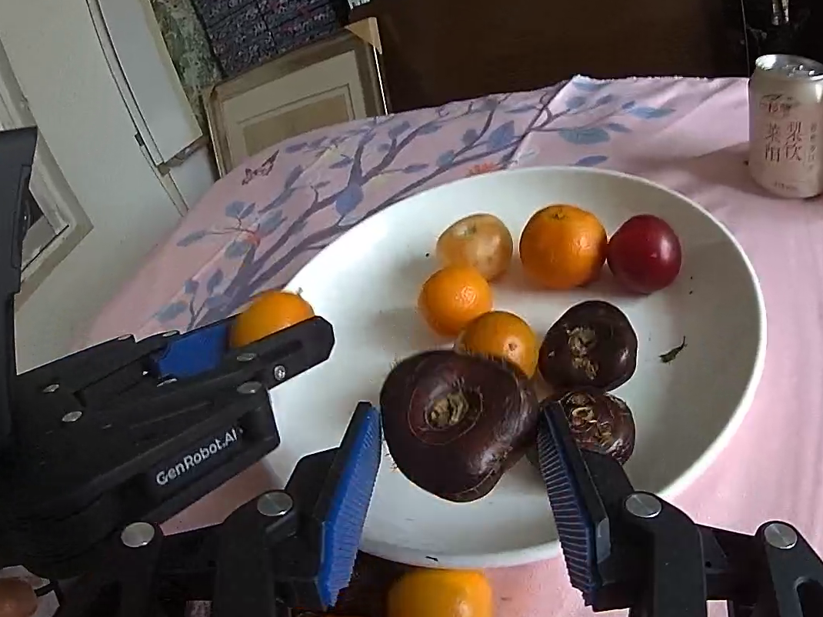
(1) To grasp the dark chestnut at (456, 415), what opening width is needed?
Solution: About 4 centimeters across.
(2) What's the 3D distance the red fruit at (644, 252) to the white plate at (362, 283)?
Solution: Around 17 centimeters, point to point.
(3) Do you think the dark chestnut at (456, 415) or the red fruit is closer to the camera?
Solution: That would be the dark chestnut.
